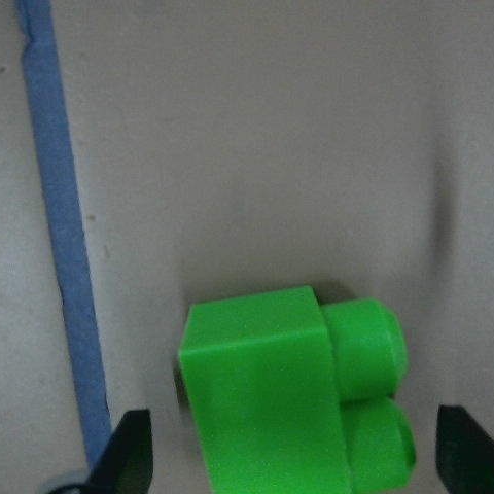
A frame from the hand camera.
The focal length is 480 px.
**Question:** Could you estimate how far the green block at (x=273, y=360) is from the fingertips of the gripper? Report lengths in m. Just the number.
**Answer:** 0.052

